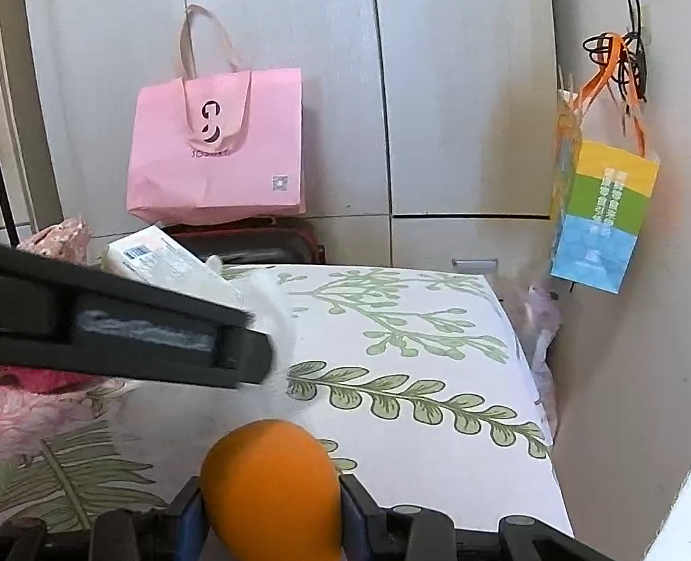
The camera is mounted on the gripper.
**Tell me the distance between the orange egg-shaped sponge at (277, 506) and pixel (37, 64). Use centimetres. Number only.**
113.1

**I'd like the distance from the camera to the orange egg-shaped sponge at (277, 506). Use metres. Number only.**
0.113

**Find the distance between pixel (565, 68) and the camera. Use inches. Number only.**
35.5

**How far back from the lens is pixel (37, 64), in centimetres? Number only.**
89.5

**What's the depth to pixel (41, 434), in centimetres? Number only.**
19.6

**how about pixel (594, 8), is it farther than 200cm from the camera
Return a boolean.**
false

